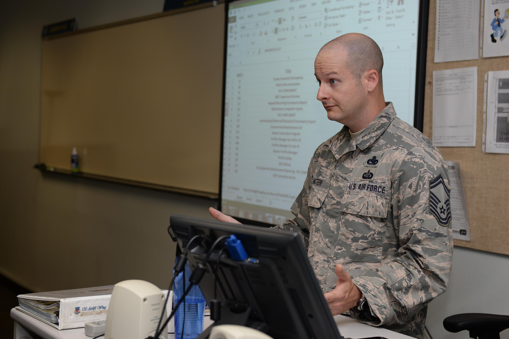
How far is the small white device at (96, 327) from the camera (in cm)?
362.1
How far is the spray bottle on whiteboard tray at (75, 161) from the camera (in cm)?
674.5
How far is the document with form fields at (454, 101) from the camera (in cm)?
416.1
